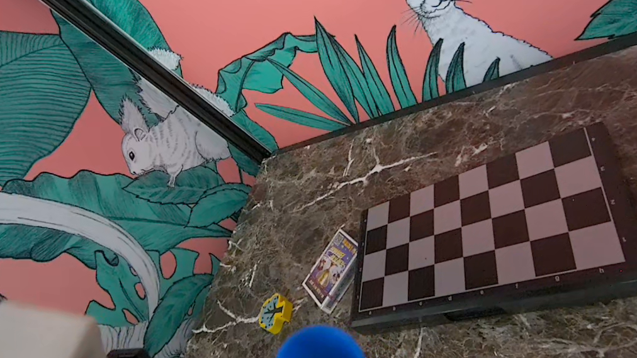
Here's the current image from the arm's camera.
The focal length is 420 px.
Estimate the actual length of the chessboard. 27.2 cm
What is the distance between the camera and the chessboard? 38.3 cm
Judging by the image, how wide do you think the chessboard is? 14.3 cm
